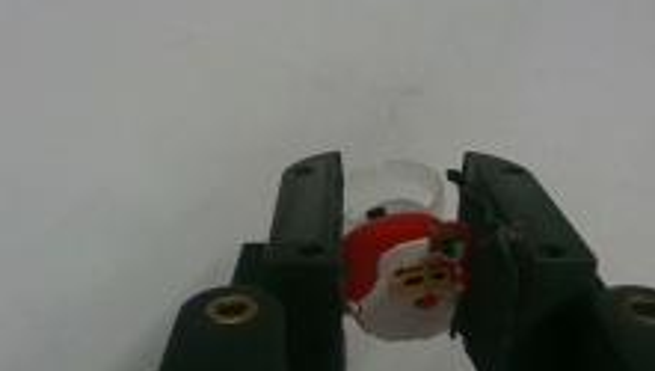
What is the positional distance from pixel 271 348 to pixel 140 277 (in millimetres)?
112

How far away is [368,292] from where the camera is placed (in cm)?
8.6

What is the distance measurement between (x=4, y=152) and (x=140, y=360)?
0.075m

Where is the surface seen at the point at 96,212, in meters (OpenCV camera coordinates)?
(-0.063, 0.007, 0.176)

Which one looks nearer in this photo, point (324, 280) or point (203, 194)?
point (324, 280)

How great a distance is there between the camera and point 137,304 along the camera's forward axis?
16.3cm

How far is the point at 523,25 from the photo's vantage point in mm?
205

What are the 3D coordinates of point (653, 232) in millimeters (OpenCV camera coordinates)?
(88, 13, 170)

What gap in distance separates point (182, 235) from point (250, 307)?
105mm

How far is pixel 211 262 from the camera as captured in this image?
0.168 metres

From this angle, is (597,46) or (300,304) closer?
(300,304)

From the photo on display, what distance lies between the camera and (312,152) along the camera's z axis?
18.4cm

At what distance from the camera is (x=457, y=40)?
0.202 metres

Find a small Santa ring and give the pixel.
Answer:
(404,274)

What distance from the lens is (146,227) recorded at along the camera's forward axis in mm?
173

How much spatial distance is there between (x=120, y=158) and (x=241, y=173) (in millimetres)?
35

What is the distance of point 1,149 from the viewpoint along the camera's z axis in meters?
0.185
